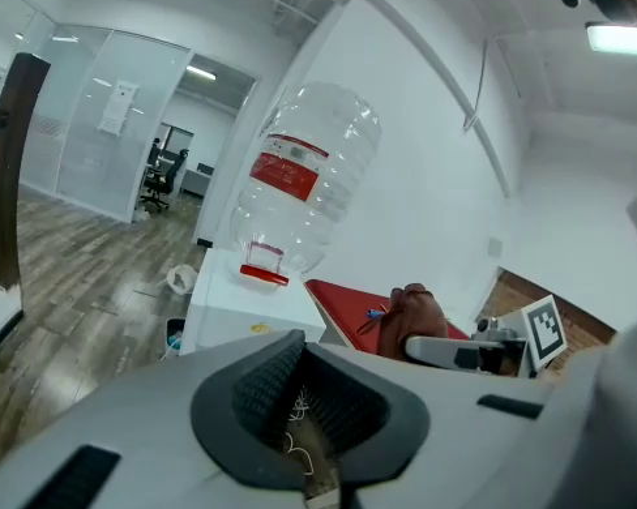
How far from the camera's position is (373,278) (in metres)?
1.121

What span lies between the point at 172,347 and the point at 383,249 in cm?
119.6

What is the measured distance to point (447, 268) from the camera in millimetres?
1444

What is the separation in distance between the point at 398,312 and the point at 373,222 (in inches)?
32.08

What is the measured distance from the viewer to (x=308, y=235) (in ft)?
1.257

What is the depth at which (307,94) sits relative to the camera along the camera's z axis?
0.323m

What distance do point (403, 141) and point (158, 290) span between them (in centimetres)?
193.2

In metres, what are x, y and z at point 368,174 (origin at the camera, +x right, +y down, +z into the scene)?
(0.234, -0.367, 0.855)

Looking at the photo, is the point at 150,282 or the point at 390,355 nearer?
the point at 390,355

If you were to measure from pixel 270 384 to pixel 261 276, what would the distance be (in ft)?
1.070

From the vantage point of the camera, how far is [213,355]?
0.242ft

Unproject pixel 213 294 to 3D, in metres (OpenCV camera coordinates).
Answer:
(-0.195, 0.076, 0.333)

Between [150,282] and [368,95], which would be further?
[150,282]

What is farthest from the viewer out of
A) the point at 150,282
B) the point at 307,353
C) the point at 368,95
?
the point at 150,282

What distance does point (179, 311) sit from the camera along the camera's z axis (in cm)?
120.6

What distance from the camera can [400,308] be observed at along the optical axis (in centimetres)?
21.1

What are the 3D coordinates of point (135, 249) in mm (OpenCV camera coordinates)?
(-1840, -32, 1511)

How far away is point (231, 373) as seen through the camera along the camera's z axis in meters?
0.062

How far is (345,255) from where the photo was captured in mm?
972

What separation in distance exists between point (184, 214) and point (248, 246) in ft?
12.289

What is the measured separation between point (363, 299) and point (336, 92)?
882 mm

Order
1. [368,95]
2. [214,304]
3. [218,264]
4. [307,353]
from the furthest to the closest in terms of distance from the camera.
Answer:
[368,95] > [218,264] > [214,304] > [307,353]

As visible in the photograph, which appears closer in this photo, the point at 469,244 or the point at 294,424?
the point at 294,424
